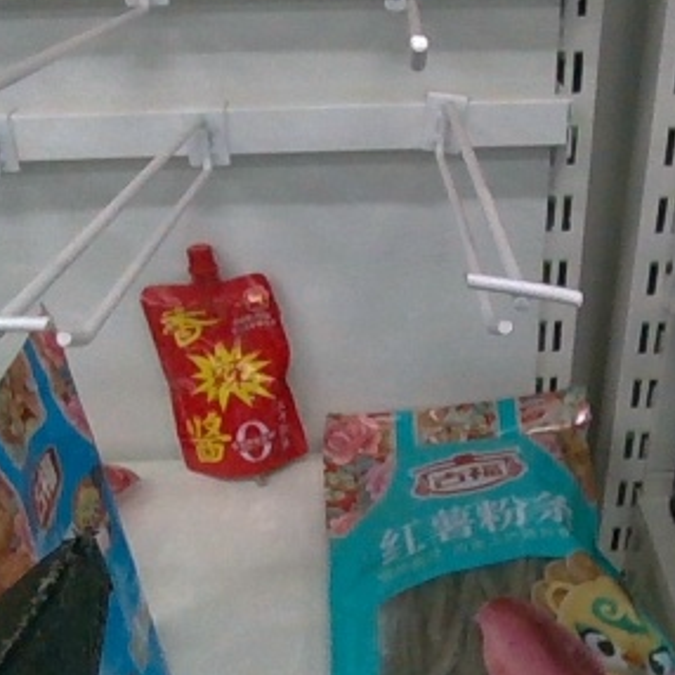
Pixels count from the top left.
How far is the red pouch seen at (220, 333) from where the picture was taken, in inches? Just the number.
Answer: 27.0
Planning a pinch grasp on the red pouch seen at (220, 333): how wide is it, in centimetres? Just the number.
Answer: 9.2
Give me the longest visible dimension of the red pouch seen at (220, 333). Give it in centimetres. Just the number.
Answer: 17.7
